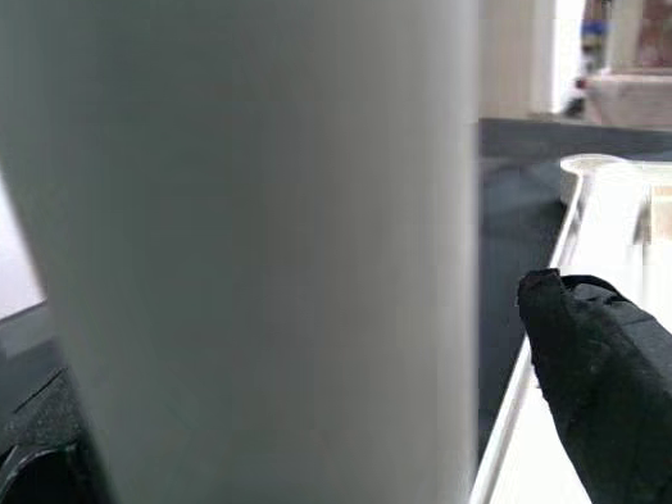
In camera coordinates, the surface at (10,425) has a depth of 6.7 centimeters.
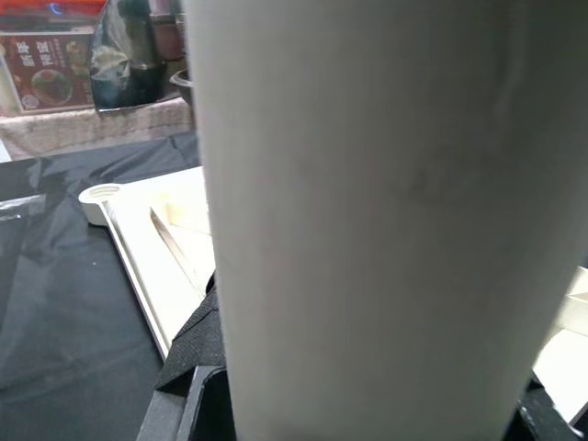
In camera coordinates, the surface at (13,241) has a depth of 42.8 centimeters.
